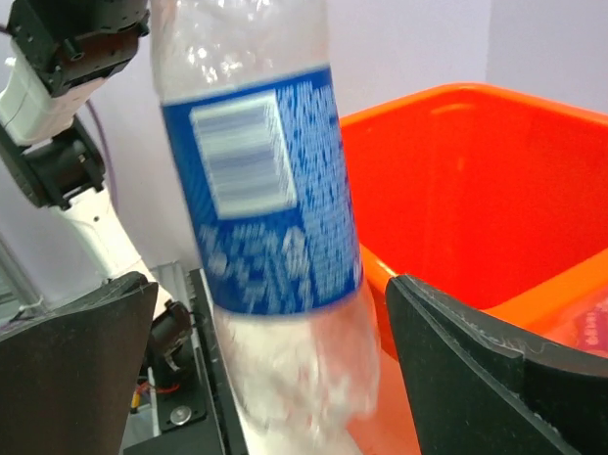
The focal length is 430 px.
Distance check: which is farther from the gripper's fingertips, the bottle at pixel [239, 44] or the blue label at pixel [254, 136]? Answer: bottle
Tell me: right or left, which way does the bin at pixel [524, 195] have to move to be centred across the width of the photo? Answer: left
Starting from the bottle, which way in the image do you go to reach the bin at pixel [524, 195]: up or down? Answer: down
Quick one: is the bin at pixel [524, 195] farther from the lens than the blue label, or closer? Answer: farther
